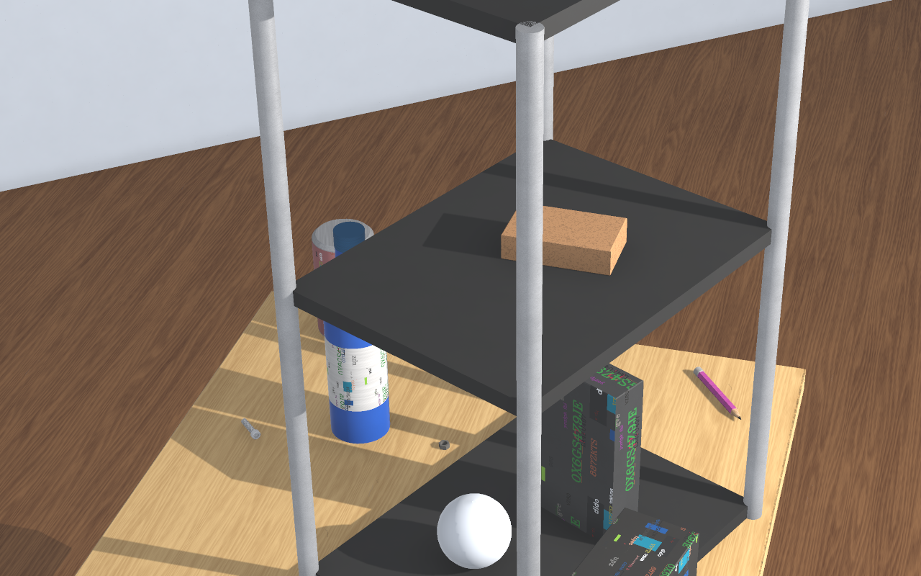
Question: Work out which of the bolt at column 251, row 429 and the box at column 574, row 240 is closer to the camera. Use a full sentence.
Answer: In this photo, of the bolt at column 251, row 429 and the box at column 574, row 240, the one closer to the camera is the box.

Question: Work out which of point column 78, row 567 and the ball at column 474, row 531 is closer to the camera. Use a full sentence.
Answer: In this photo, of point column 78, row 567 and the ball at column 474, row 531, the one closer to the camera is the ball at column 474, row 531.

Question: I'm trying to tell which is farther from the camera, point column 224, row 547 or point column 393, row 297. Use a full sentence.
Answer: Ranking point column 224, row 547 and point column 393, row 297 by depth, the farther comes out as point column 224, row 547.

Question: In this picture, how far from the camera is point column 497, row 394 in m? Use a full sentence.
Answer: The distance between the lens and point column 497, row 394 is 1.34 m.

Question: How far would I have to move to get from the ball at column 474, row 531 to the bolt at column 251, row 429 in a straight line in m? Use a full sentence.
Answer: Taking depth into account, the ball at column 474, row 531 and the bolt at column 251, row 429 are 0.33 m apart.

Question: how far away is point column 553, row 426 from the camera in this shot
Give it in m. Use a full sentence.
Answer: Point column 553, row 426 lies at roughly 1.63 m from the camera.

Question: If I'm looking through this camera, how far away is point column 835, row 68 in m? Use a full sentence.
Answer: From where the picture was taken, point column 835, row 68 is about 4.41 m away.

